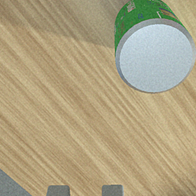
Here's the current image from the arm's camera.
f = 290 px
> From the camera, how far is the can at (151, 46) (mm)?
260 mm.
> Which of pixel (174, 56) or pixel (3, 38) is the shorter distance from the camera?
Pixel (174, 56).
> camera to pixel (184, 40) distance pls
Measure in mm.
257 mm.
> Can you estimate how far pixel (99, 54) is from the can at (151, 46) (mm)?
131 mm.
> Please estimate how far pixel (96, 98) lies from pixel (3, 38). Measure in mm.
145 mm.
> Of pixel (99, 54) and pixel (190, 70), which has the smaller depth?
Pixel (190, 70).
> What's the depth to pixel (90, 15) (mm)?
359 mm.
> Give the depth of pixel (96, 98) relative to the camera. Measure in mm.
415 mm.
